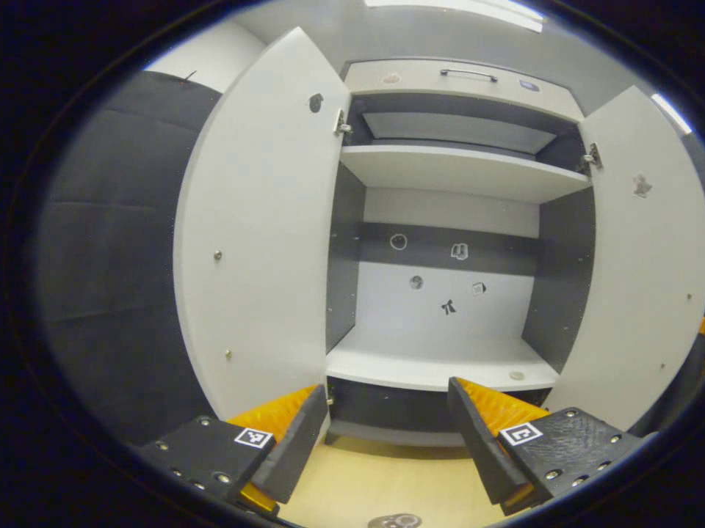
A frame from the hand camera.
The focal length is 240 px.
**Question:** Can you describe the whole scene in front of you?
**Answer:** A white and dark grey cabinet stands open in front of you, with both doors swung outward and small stickers on its surfaces. Its shelves look mostly empty, and a dark cloth-like panel is to the left. The two orange and black fingers of your gripper reach in from the bottom of the view.

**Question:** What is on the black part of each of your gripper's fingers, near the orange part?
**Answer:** A square black-and-white marker

**Question:** Relative to the camera, is point 347,331 farther off than the cabinet @ 456,171? (yes/no)
**Answer:** Yes

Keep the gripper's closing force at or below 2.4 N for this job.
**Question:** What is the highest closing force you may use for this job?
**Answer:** 2.4 N

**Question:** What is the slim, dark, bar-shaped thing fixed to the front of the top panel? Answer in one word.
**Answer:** Handle

